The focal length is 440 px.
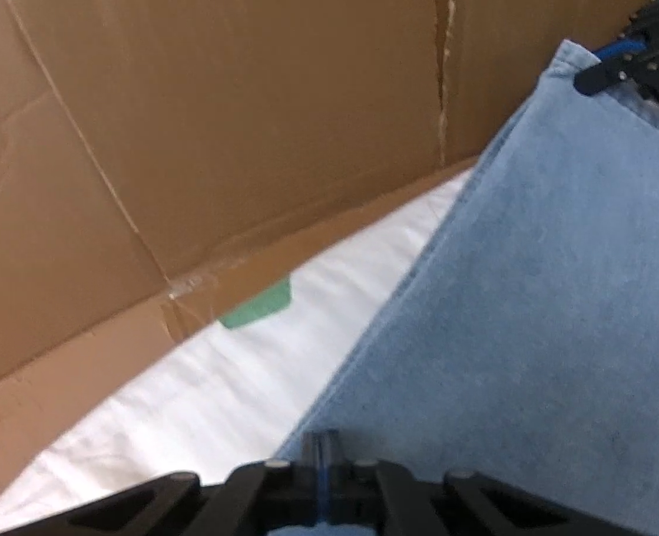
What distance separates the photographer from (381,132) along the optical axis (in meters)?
0.247

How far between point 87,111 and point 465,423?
21.3 cm

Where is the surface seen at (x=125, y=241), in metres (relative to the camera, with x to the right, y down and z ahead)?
(-0.114, -0.018, 0.226)

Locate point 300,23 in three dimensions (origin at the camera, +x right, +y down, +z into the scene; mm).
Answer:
(-13, -118, 184)

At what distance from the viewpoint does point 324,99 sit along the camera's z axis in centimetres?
21.8

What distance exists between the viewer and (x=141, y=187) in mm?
208

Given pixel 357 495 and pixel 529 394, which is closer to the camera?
pixel 357 495

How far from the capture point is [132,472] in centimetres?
15.5

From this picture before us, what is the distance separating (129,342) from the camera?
0.761 ft

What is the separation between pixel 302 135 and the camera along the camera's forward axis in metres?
0.227

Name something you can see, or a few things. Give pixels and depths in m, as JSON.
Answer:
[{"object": "jeans", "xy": [583, 336], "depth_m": 0.161}]

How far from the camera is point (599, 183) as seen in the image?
0.657 feet

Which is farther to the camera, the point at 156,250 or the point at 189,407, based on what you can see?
the point at 156,250

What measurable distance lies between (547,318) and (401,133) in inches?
5.59

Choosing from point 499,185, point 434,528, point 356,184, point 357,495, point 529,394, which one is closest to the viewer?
point 434,528

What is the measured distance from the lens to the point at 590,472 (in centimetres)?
12.9

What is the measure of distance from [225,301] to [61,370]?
118mm

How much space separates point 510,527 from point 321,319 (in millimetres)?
140
